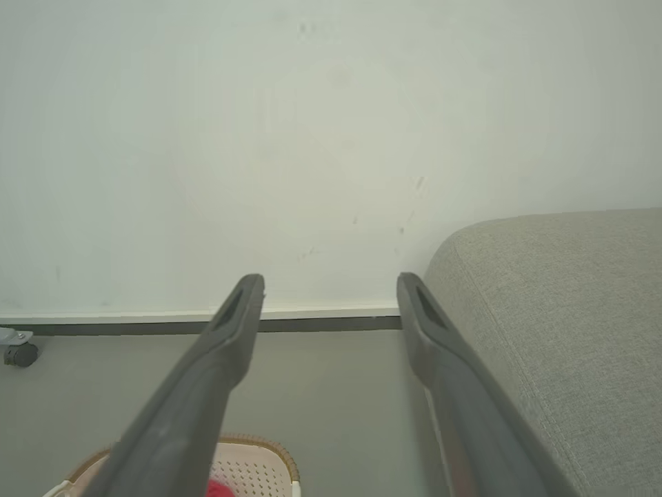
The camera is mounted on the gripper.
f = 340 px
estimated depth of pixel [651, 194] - 0.56 meters
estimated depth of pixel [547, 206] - 0.59 meters
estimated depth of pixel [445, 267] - 0.45 meters
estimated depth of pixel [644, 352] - 0.23 meters
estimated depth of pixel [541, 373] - 0.25 meters
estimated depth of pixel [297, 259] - 0.69 meters
